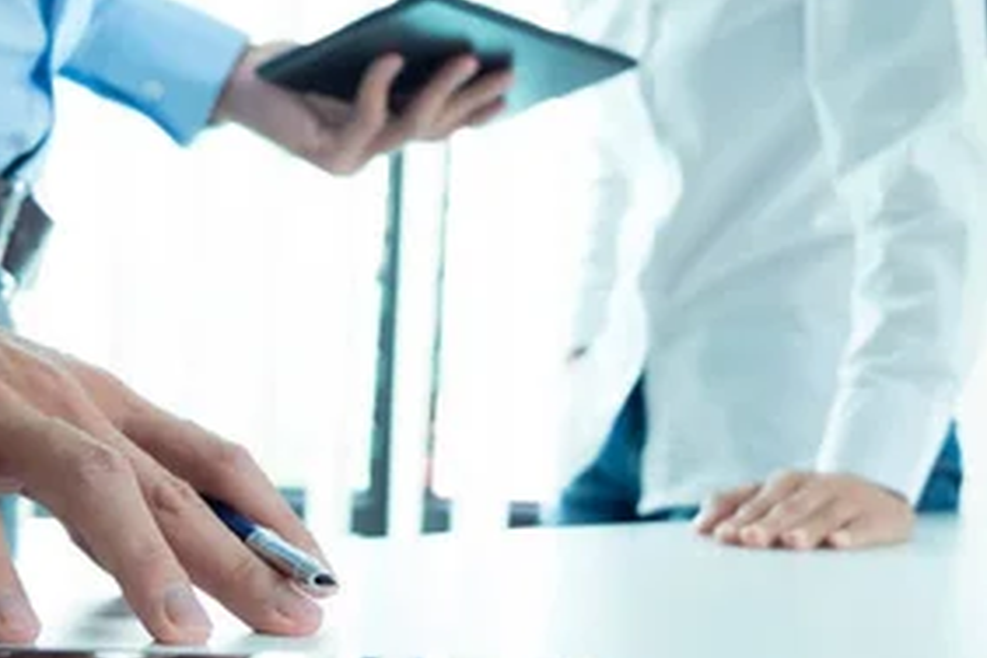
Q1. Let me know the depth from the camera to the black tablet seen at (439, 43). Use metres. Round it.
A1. 1.38 metres.

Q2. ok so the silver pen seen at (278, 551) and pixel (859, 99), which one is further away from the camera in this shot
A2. Pixel (859, 99).

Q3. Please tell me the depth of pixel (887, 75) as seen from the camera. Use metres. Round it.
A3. 1.46 metres.

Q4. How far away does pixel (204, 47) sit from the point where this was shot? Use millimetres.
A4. 1570 millimetres.

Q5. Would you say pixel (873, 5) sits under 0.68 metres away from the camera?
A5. No.

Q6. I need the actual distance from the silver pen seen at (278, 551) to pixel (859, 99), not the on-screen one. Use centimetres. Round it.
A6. 74 centimetres.

